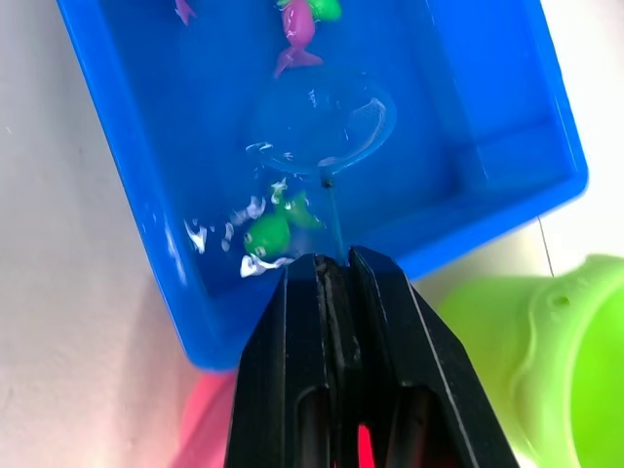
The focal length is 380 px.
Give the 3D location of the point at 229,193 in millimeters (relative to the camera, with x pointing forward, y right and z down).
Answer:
(174, -38, -17)

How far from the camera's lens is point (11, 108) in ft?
0.525

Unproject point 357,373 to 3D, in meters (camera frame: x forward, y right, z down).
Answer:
(0.061, 0.007, 0.023)

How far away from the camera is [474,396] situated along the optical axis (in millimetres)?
57

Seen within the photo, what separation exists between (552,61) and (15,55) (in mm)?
247

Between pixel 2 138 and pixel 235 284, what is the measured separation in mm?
116

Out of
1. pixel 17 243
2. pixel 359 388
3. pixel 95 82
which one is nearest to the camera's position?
pixel 359 388

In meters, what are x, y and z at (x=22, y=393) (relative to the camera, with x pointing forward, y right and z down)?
(0.160, -0.123, 0.069)

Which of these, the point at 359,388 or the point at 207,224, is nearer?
the point at 359,388

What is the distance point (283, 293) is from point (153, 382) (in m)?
0.137

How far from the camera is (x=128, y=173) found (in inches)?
4.31

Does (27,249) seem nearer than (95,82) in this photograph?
No

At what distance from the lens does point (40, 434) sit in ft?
0.530

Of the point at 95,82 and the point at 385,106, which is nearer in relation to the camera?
the point at 95,82

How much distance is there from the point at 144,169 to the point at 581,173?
20.4 cm

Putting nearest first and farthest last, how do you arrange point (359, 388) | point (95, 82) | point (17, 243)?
1. point (359, 388)
2. point (95, 82)
3. point (17, 243)

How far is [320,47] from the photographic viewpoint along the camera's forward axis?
0.192 metres

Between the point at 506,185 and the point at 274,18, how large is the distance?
0.503ft

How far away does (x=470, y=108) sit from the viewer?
220 millimetres

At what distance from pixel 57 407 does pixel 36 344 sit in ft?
0.094

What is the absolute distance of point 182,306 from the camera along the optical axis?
0.382 ft

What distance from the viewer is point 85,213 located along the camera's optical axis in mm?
168

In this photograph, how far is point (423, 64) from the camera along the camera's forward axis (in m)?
0.219
